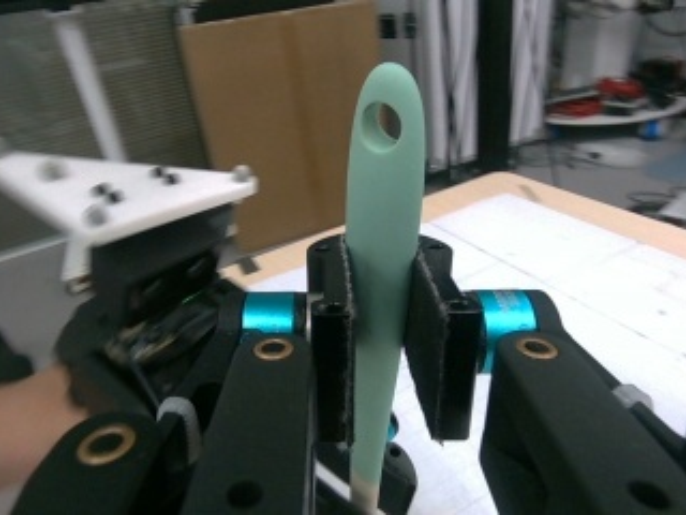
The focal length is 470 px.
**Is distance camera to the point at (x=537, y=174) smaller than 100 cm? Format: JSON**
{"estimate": false}

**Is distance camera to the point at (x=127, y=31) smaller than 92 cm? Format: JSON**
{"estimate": false}

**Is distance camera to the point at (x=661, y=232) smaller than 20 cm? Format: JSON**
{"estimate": false}

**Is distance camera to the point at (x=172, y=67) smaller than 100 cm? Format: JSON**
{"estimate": false}

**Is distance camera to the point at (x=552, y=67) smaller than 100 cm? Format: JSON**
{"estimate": false}

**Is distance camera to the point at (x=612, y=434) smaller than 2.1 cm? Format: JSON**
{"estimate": false}

